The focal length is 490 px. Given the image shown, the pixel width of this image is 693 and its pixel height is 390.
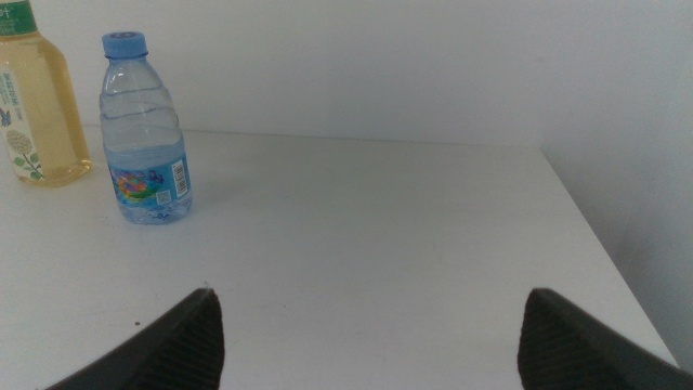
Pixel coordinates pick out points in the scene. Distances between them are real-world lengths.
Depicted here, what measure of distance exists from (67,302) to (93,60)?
1.193 ft

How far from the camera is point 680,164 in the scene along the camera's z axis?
0.55 m

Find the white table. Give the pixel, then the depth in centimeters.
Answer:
[357, 238], 43.6 centimeters

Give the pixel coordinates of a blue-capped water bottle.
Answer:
(145, 129)

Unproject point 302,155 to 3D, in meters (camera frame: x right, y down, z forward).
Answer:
(-0.045, -0.051, 0.590)

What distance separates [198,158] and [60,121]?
0.14 meters

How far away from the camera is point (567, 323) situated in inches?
3.81

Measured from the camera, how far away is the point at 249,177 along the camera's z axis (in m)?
0.54

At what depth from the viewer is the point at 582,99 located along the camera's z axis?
591mm

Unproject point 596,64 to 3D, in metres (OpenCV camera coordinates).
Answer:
(0.298, -0.154, 0.570)

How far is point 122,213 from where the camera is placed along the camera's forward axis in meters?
0.46

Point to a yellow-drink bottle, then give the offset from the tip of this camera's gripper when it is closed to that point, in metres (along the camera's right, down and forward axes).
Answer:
(39, 114), offset (-0.291, -0.110, 0.345)

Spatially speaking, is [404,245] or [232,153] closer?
[404,245]

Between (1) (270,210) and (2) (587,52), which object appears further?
(2) (587,52)

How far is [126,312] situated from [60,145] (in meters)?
0.23

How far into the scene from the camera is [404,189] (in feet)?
1.71

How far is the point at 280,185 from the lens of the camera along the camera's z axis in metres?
0.52

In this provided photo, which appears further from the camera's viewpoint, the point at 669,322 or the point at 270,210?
the point at 669,322

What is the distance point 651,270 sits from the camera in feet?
1.96

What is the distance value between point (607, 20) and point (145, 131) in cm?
49.9
